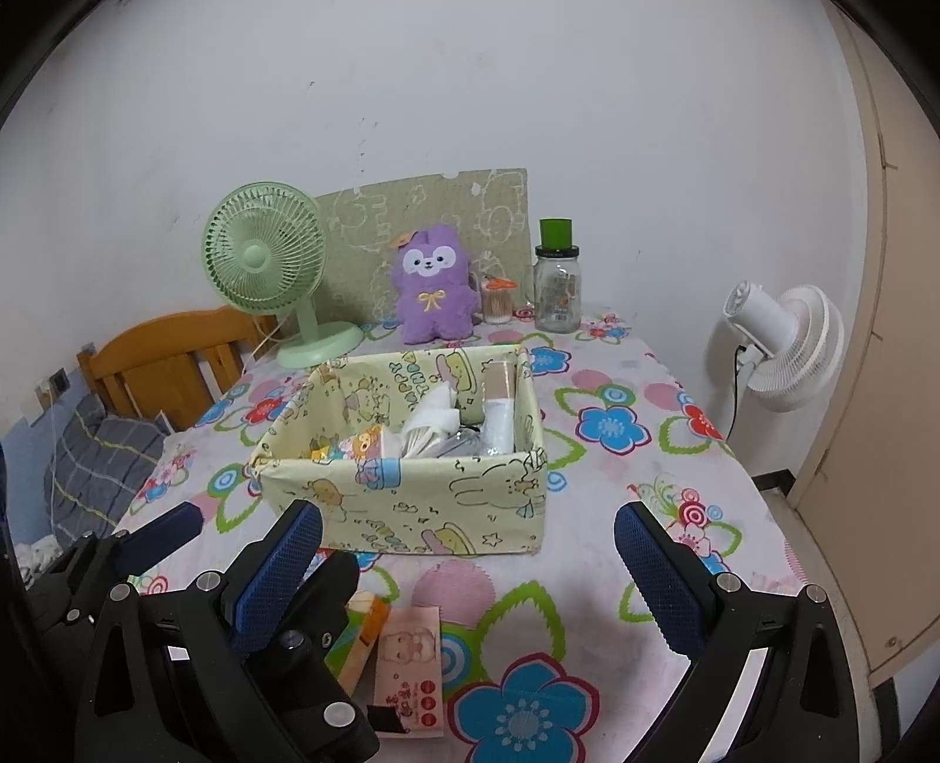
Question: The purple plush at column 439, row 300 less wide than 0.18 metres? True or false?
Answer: True

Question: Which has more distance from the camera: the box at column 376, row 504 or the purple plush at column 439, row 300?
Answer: When the purple plush at column 439, row 300 and the box at column 376, row 504 are compared by camera distance, the farther is the purple plush.

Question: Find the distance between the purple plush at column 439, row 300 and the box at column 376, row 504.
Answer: In the real scene, the purple plush at column 439, row 300 and the box at column 376, row 504 are separated by 415 millimetres, point to point.

